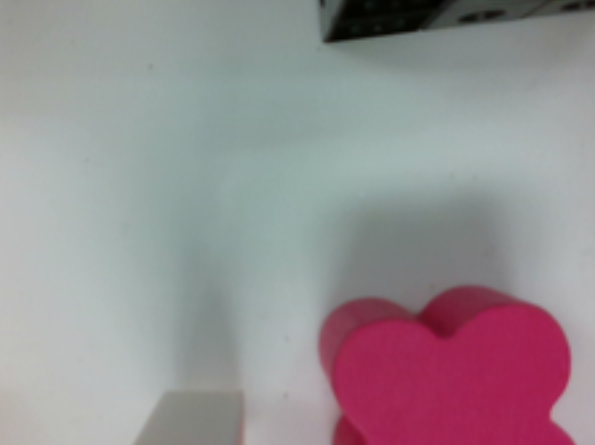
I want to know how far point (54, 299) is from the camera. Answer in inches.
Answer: 6.2
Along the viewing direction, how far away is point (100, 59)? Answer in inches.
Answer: 6.1
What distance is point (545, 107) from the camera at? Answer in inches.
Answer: 6.3
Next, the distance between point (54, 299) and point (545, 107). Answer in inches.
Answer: 4.0
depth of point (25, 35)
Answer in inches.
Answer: 6.1
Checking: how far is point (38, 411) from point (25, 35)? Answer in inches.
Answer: 2.8
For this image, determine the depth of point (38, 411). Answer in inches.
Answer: 6.2
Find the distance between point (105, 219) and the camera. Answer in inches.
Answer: 6.2
